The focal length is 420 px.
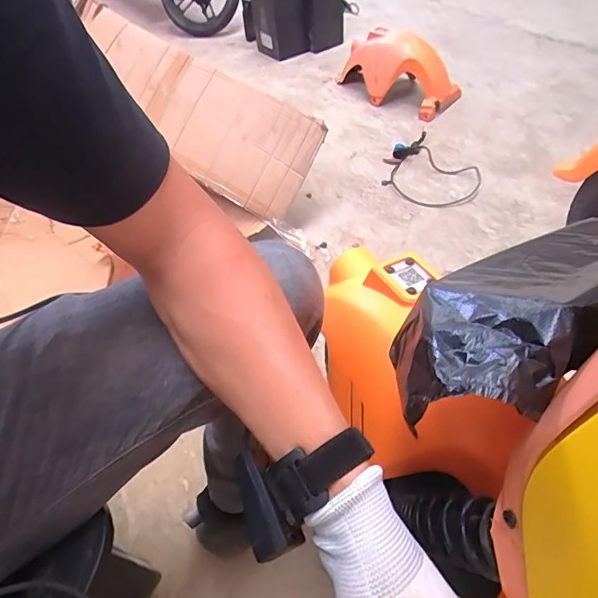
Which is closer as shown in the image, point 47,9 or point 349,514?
point 47,9

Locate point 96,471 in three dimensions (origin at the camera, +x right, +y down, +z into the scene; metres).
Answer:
(-0.156, 0.133, 0.325)

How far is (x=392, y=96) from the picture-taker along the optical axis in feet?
5.45

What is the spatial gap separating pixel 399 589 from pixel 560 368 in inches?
5.70

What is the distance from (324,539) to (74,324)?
239mm

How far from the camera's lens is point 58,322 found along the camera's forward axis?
333 millimetres

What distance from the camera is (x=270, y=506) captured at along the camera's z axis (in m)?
0.28

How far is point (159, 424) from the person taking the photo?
33.5cm

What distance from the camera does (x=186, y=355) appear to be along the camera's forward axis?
11.63 inches

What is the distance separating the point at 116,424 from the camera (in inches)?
12.87

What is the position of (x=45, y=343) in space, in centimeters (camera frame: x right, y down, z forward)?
(-19.4, 3.4, 32.3)

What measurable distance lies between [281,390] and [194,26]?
230.2 centimetres

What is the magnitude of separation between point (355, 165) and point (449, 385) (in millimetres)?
1157

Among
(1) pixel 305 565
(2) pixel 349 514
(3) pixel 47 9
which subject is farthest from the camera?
(1) pixel 305 565

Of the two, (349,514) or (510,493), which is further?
(349,514)

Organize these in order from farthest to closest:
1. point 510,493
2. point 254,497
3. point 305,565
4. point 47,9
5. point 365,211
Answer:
point 365,211, point 305,565, point 254,497, point 510,493, point 47,9

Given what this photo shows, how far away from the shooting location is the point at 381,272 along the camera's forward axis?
0.42 metres

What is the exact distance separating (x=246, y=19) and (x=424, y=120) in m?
1.06

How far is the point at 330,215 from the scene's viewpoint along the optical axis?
1.10m

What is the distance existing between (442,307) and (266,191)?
0.83m

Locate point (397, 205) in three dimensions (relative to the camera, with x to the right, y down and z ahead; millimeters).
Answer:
(259, -244, 1107)

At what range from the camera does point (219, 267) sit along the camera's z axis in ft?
0.89

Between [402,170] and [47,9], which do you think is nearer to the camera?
[47,9]
